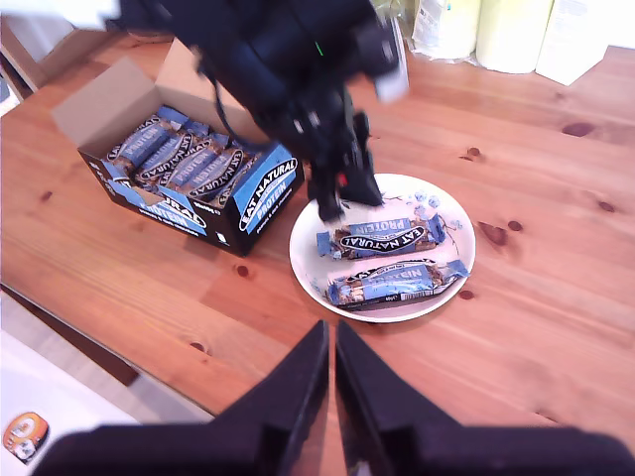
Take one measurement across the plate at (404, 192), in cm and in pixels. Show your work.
Physical span ≈ 19.1 cm
Edges: (301, 285), (467, 216)
Span in pixels = √((467 − 301)² + (285 − 216)²) = 180 px
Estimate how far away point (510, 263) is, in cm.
48.1
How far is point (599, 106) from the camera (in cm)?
61.6
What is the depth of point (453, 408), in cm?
39.7
